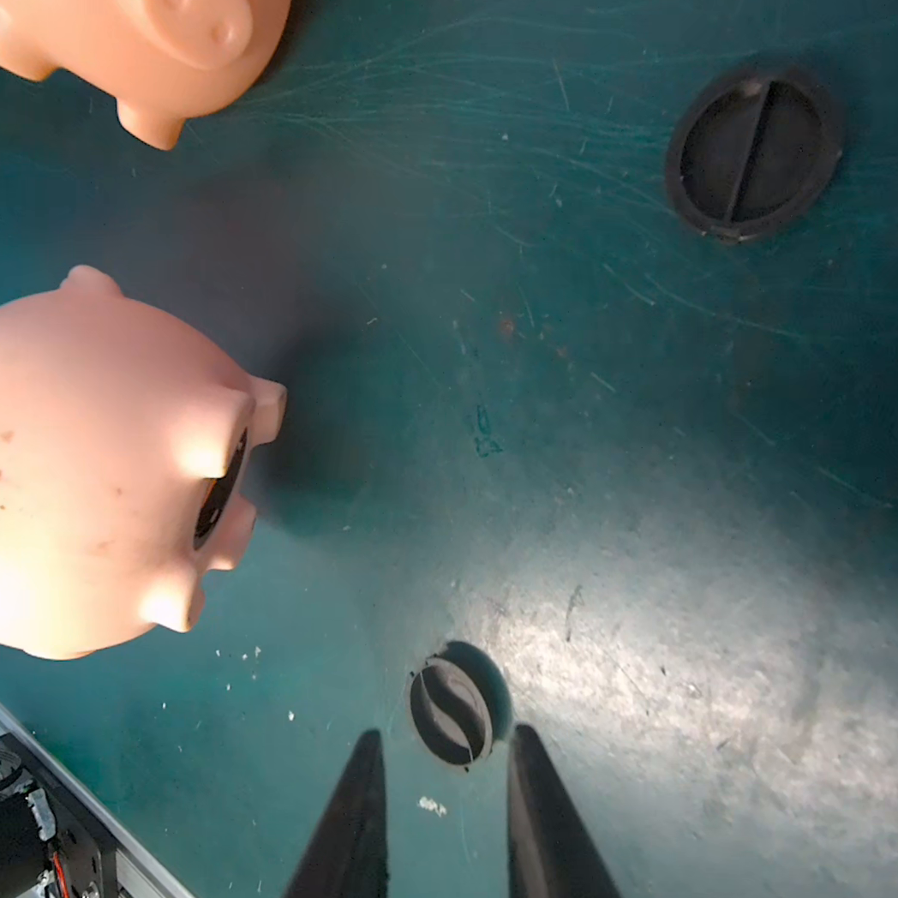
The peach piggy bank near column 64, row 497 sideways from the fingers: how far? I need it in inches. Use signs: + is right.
-4.1

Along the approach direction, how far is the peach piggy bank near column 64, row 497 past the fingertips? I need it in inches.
2.9

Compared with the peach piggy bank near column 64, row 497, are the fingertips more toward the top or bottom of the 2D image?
bottom

